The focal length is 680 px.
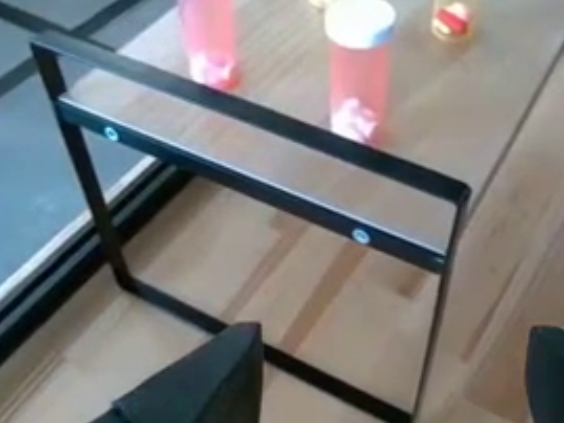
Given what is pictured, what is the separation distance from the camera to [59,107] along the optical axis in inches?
13.13

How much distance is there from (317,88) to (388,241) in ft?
0.311

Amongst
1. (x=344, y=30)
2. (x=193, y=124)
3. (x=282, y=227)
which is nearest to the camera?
(x=344, y=30)

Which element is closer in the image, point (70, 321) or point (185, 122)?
point (185, 122)

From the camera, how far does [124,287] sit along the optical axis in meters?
0.432

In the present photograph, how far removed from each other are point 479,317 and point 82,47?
266 millimetres

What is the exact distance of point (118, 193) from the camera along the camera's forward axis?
47.3 cm

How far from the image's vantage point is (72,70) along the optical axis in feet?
1.058

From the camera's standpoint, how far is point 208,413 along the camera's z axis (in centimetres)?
7.4

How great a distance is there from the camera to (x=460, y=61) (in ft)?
1.096

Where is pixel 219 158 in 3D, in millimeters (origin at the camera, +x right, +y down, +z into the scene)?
(-26, -23, 296)

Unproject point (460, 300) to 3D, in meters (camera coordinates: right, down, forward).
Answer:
(0.111, 0.056, 0.414)

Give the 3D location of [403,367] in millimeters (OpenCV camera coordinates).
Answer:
(71, 90, 384)

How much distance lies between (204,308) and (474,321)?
165 millimetres

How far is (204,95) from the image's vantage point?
0.904ft

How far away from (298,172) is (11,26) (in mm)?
2081

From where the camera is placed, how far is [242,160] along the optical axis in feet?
0.964

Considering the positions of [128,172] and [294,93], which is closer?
[294,93]

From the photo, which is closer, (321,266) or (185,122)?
(185,122)

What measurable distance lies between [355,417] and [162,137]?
0.599ft

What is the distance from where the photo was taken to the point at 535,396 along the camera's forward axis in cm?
9.8

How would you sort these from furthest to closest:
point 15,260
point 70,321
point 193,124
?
point 15,260 > point 70,321 > point 193,124

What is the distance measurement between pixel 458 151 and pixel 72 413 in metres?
0.251
